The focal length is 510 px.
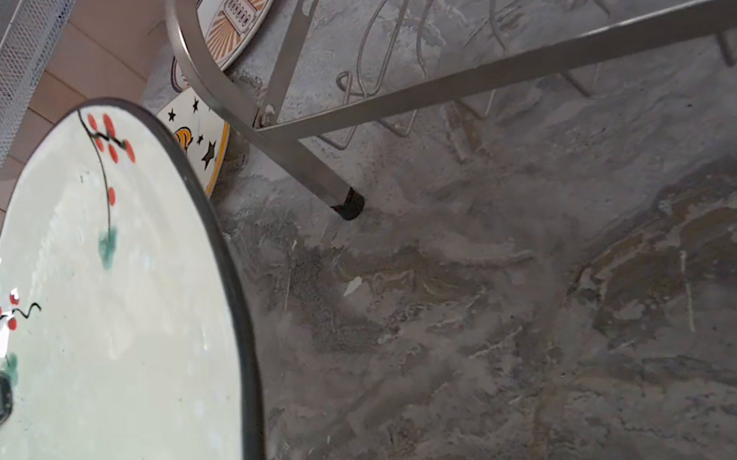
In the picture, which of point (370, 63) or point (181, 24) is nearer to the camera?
point (181, 24)

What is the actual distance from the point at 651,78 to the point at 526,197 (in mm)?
57

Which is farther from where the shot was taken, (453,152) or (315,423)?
(453,152)

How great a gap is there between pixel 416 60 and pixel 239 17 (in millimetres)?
264

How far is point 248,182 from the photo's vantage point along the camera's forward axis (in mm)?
406

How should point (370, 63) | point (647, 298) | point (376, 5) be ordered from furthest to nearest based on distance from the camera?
point (376, 5), point (370, 63), point (647, 298)

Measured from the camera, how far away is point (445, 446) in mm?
224

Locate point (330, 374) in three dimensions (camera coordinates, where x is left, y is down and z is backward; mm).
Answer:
(21, 72, -273)

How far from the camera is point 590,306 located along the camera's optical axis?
0.222m

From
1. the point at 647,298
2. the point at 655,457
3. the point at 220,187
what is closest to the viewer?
the point at 655,457

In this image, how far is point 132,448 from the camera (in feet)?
0.367

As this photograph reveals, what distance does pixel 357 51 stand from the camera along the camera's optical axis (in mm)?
389

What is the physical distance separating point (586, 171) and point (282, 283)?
16.7cm

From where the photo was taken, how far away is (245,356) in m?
0.074

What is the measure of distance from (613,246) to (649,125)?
0.048 m

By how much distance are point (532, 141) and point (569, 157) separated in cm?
2.0

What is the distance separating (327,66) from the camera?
1.327 feet

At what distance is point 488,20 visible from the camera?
324 mm

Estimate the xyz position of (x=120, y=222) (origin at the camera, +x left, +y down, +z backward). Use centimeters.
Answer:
(6.4, -0.3, -12.2)

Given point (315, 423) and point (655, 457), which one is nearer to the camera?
point (655, 457)

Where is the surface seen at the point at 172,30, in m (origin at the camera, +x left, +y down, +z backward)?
(0.091, -0.088, -0.233)

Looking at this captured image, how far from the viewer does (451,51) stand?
331mm

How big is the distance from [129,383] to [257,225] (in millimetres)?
258
